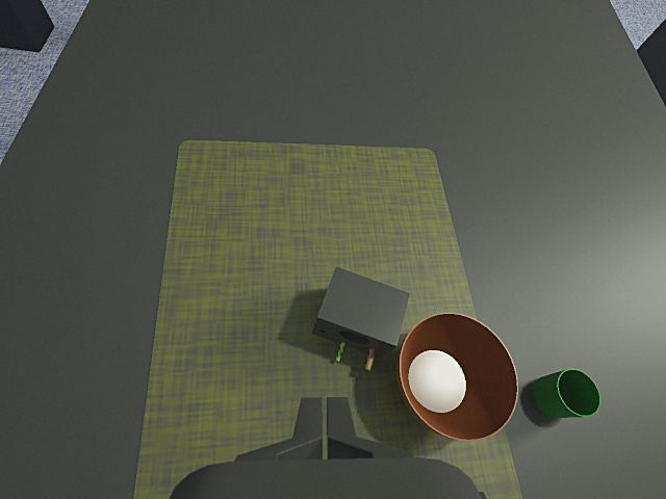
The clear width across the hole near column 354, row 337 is 3 centimetres.
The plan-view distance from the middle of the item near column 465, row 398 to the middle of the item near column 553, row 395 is 14 centimetres.
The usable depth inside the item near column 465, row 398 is 6 centimetres.
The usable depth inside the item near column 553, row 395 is 4 centimetres.
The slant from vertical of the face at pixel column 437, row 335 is 34°.
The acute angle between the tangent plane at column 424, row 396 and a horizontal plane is 1°.
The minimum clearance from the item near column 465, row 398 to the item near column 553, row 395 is 6 centimetres.
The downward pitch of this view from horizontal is 62°.
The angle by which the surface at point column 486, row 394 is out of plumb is 32°.
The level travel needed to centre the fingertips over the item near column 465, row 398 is 17 centimetres.
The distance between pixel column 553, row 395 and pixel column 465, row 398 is 9 centimetres.
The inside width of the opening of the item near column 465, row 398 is 12 centimetres.
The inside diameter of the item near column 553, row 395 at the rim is 5 centimetres.
